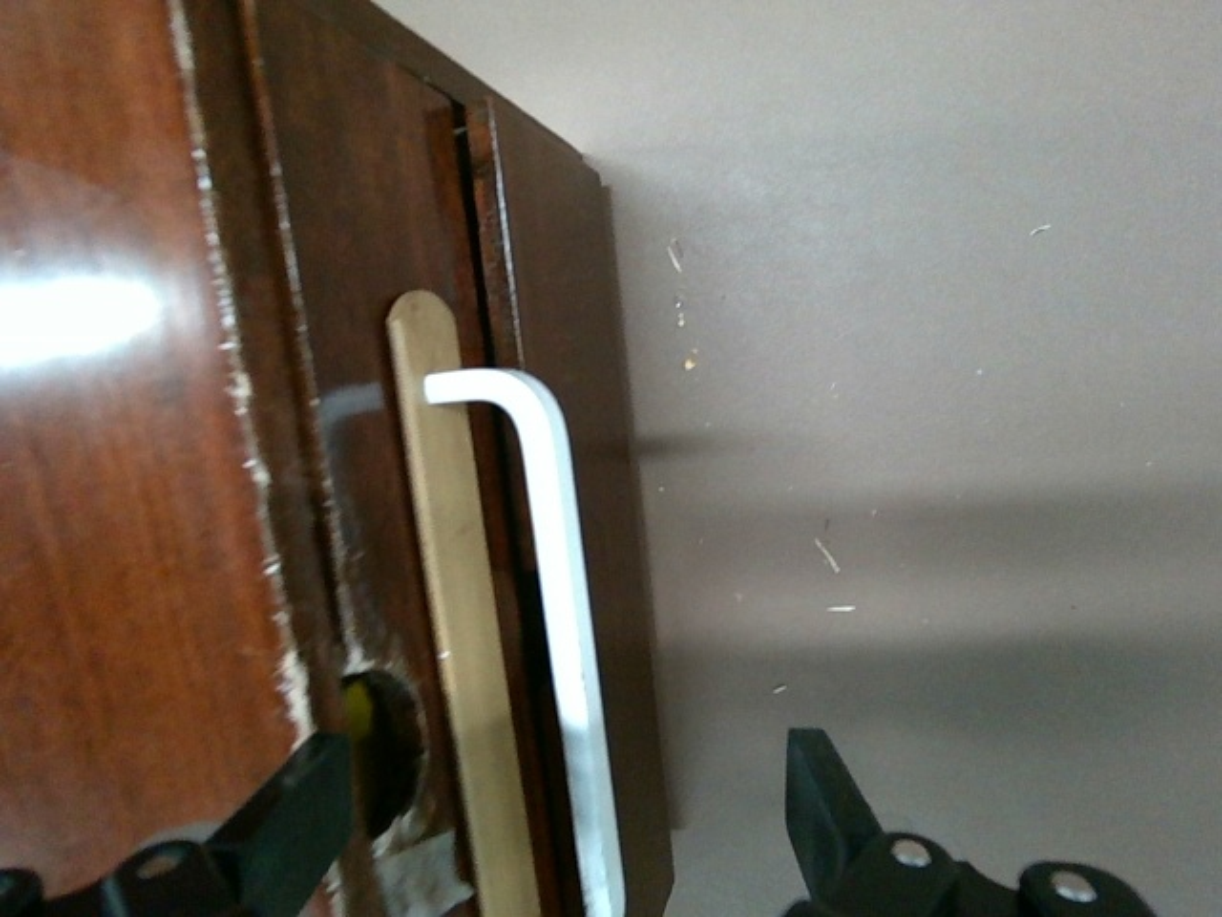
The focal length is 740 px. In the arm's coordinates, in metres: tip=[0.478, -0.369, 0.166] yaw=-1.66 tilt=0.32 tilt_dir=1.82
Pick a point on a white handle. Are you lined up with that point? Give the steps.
White handle: pixel (573, 667)
Spot straight below the gripper: (593, 712)
Error right in the image ≈ -0.005 m
Error up in the image ≈ 0.012 m
Image right, in the arm's axes = (cos(yaw), sin(yaw)) = (cos(-1.66), sin(-1.66)) = (-0.089, -0.996)
Image up, in the arm's axes = (-sin(yaw), cos(yaw)) = (0.996, -0.089)
Move = error right * image right + error up * image up = -0.005 * (-0.089, -0.996) + 0.012 * (0.996, -0.089) = (0.012, 0.004) m
Target = tip + move = (0.478, -0.369) + (0.012, 0.004) = (0.490, -0.365) m
Length of the move = sqrt(0.012^2 + 0.004^2) = 0.013 m
Lined up (within 0.02 m)? 0.013 < 0.02, so yes
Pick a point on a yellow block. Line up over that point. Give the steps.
Yellow block: pixel (356, 713)
Spot straight below the gripper: (593, 712)
Error right in the image ≈ -0.038 m
Error up in the image ≈ 0.015 m
Image right, in the arm's axes = (cos(yaw), sin(yaw)) = (cos(-1.66), sin(-1.66)) = (-0.089, -0.996)
Image up, in the arm's axes = (-sin(yaw), cos(yaw)) = (0.996, -0.089)
Move = error right * image right + error up * image up = -0.038 * (-0.089, -0.996) + 0.015 * (0.996, -0.089) = (0.018, 0.037) m
Target = tip + move = (0.478, -0.369) + (0.018, 0.037) = (0.496, -0.332) m
Length of the move = sqrt(0.018^2 + 0.037^2) = 0.041 m
Already lined up (within 0.02 m)? 0.041 >= 0.02, so no
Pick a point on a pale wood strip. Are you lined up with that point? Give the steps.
Pale wood strip: pixel (449, 631)
Spot straight below the gripper: (593, 712)
Error right in the image ≈ -0.034 m
Error up in the image ≈ 0.020 m
Image right, in the arm's axes = (cos(yaw), sin(yaw)) = (cos(-1.66), sin(-1.66)) = (-0.089, -0.996)
Image up, in the arm's axes = (-sin(yaw), cos(yaw)) = (0.996, -0.089)
Move = error right * image right + error up * image up = -0.034 * (-0.089, -0.996) + 0.020 * (0.996, -0.089) = (0.023, 0.032) m
Target = tip + move = (0.478, -0.369) + (0.023, 0.032) = (0.501, -0.337) m
Length of the move = sqrt(0.023^2 + 0.032^2) = 0.039 m
Lined up (within 0.02 m)? 0.039 >= 0.02, so no
